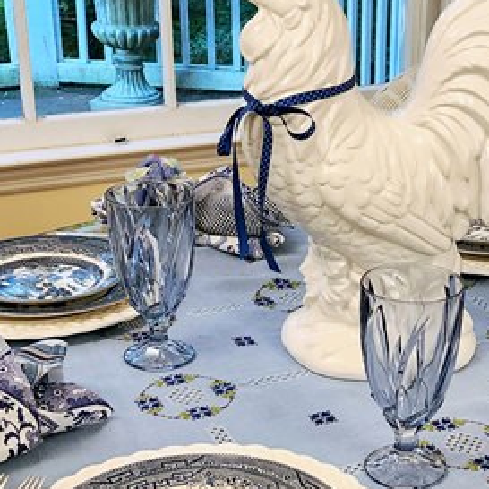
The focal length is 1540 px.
width check, the blue pressed glass goblet at pixel (409,362) vs 0.14 ft: is it wider
Answer: yes
